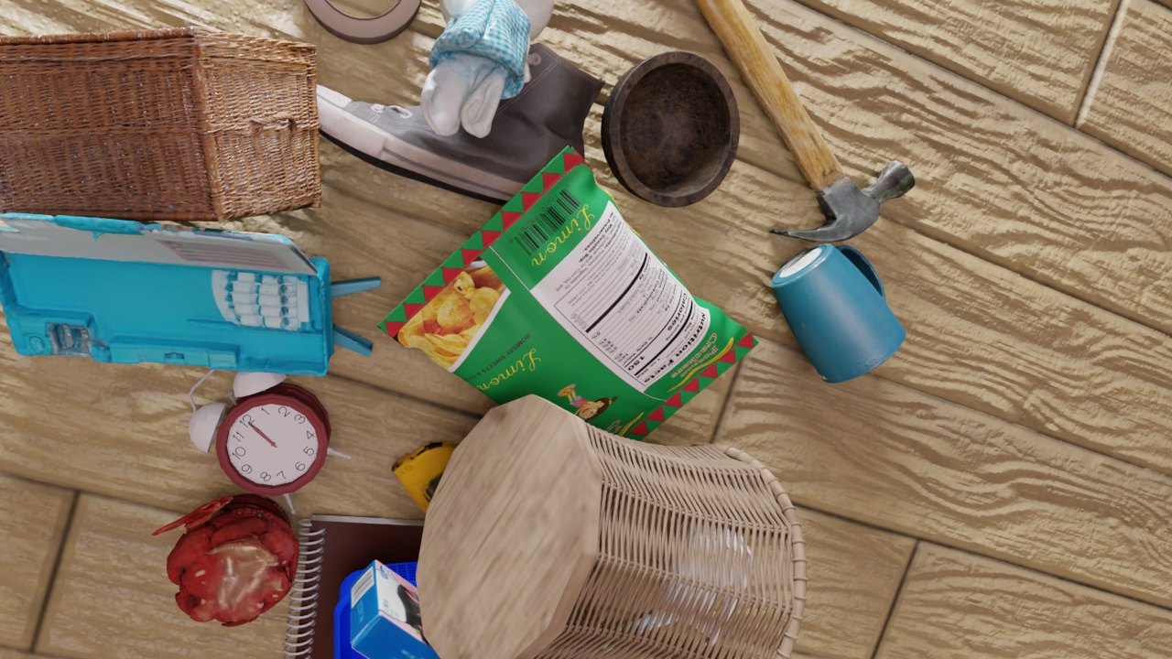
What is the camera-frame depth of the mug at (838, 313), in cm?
75.2
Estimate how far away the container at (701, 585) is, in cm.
73.7
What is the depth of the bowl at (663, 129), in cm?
69.3
